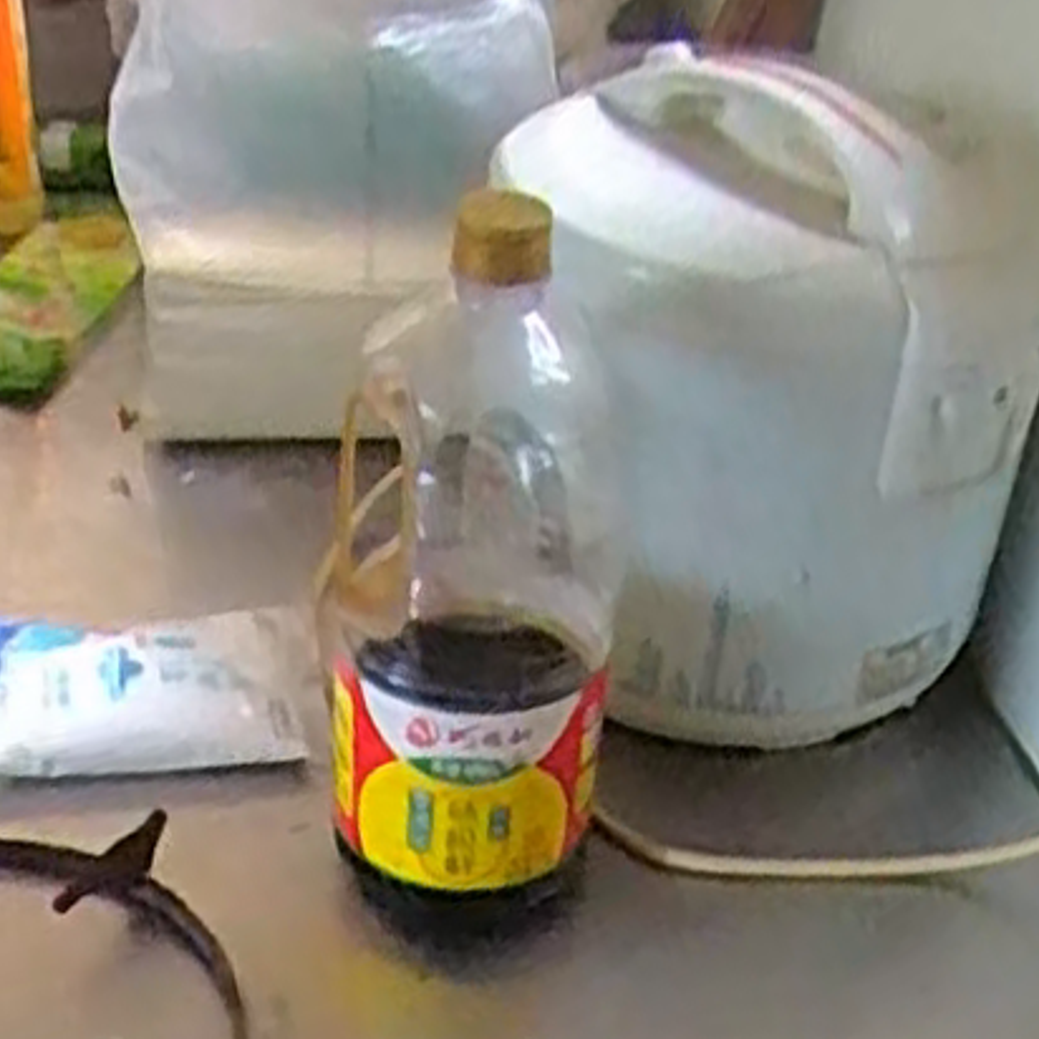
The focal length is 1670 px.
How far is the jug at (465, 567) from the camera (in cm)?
65.1
